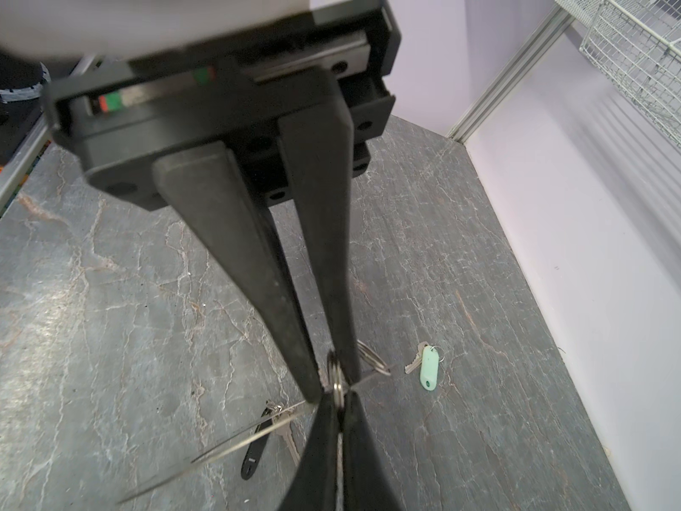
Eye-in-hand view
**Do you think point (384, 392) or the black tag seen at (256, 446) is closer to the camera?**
the black tag seen at (256, 446)

